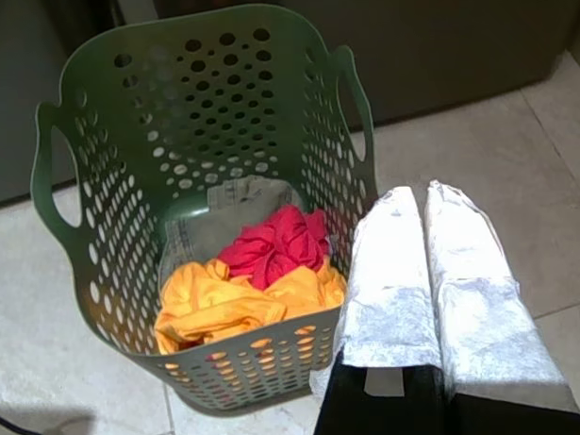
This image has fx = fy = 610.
Judging by depth only, is the spot at pixel (238, 262) nearer to the viewer than the spot at pixel (555, 142)? Yes or no?
Answer:
yes
does the spot at pixel (136, 315) sit closer to the lens than the spot at pixel (175, 244) does
Yes or no?
Answer:
yes
What's the distance to the spot at pixel (121, 242) from the camera position (m)? A rough figure will do.
Answer:
~0.73 metres
How far from the camera would you say the basket at (190, 95) is (m)? A rough figure will do.
Answer:
~0.81 metres
